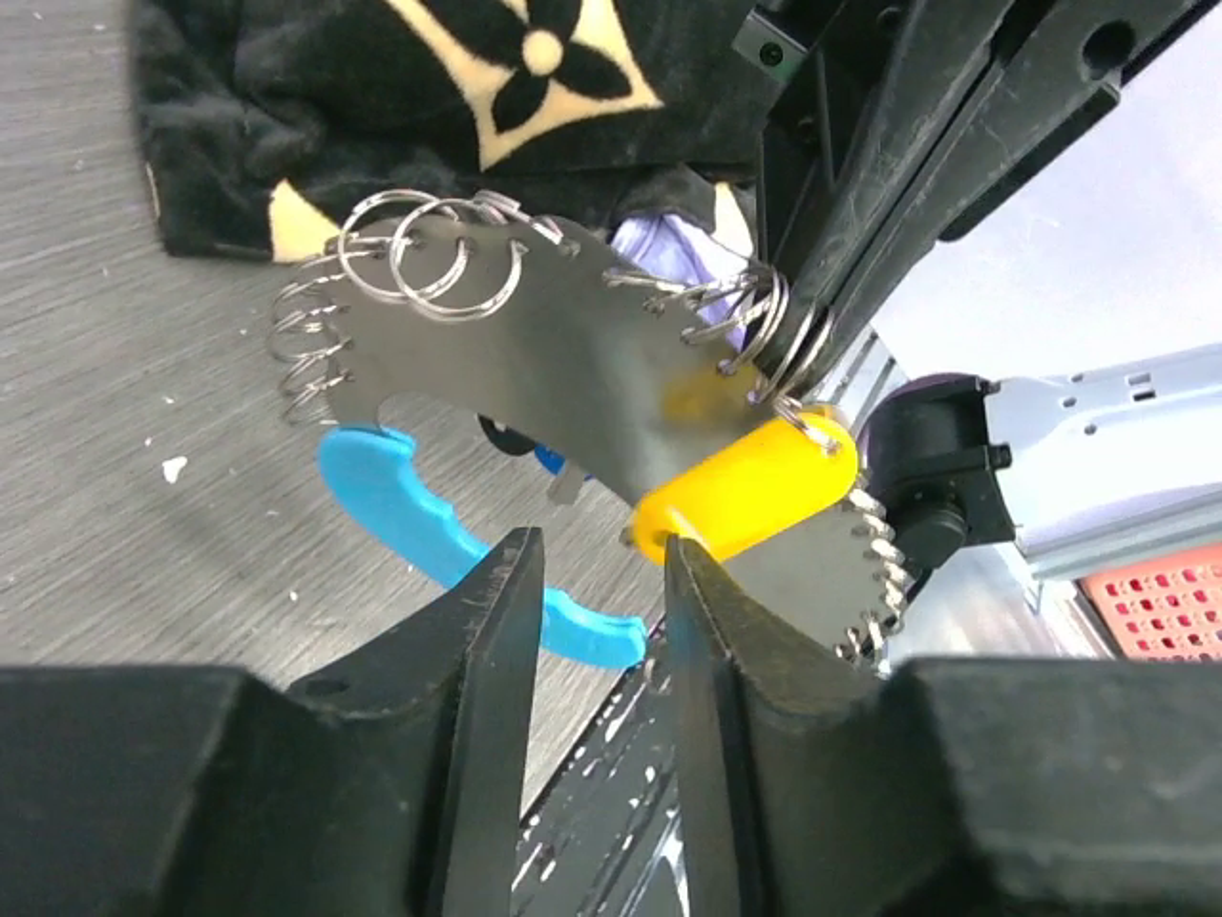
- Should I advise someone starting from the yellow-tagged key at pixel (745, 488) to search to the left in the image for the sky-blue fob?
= yes
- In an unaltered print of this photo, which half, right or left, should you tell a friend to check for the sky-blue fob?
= left
